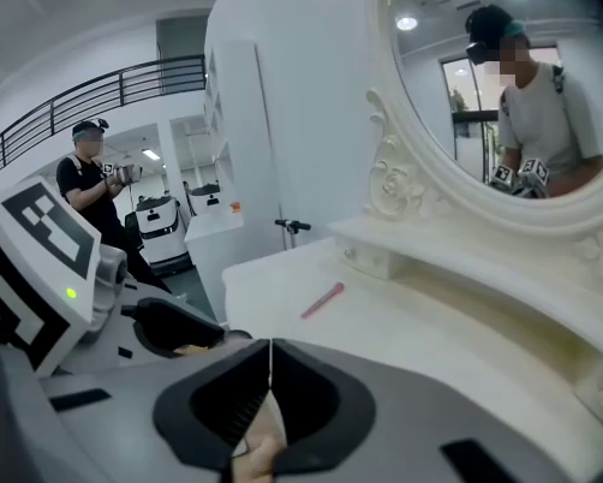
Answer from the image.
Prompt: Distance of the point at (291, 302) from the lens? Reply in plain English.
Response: The depth is 34.1 cm.

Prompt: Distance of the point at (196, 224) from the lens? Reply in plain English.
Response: The depth is 129.8 cm.

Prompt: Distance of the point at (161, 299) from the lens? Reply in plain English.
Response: The depth is 12.8 cm.

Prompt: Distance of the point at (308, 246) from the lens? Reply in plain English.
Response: The depth is 59.8 cm.

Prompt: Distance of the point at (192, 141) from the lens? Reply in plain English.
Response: The depth is 331.6 cm.

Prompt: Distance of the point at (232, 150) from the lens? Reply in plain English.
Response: The depth is 91.8 cm.

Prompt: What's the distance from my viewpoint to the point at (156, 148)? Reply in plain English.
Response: About 282.2 cm from the camera.

